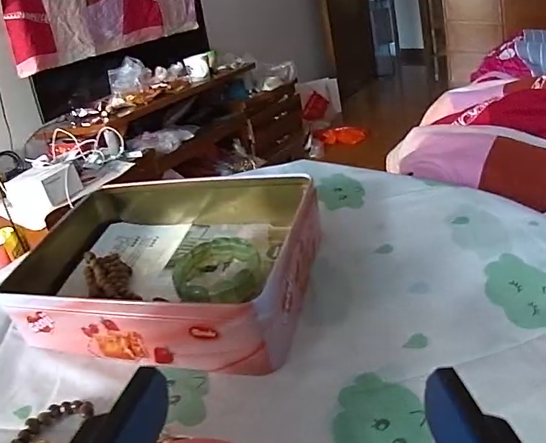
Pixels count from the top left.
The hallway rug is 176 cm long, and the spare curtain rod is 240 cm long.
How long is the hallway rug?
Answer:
The hallway rug is 176 cm long.
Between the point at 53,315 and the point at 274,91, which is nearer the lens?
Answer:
the point at 53,315
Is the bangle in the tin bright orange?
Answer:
No, it's green.
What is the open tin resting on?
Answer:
It is resting on a pale surface with a green floral pattern.
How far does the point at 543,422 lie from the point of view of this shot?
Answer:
149 millimeters
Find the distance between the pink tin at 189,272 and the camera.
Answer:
298 millimeters
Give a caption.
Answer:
An open tin holding a green bangle and brown beads sits in a cluttered room.
